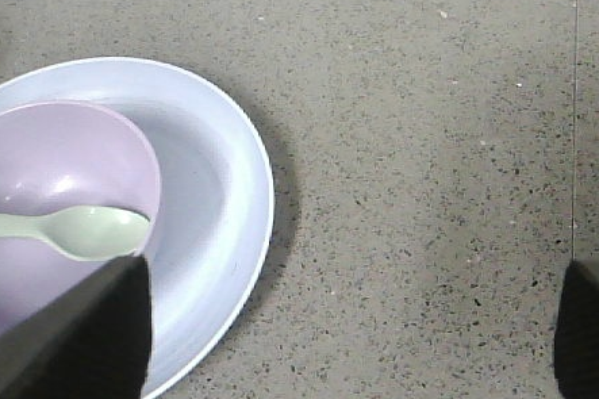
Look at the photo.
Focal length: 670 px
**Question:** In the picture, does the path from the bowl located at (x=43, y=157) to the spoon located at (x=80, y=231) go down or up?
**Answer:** Down

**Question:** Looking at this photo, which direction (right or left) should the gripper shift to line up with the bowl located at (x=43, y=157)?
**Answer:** Left

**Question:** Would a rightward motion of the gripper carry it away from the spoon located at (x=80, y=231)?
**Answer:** Yes

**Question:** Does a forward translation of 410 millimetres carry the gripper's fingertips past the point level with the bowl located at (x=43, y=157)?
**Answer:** Yes

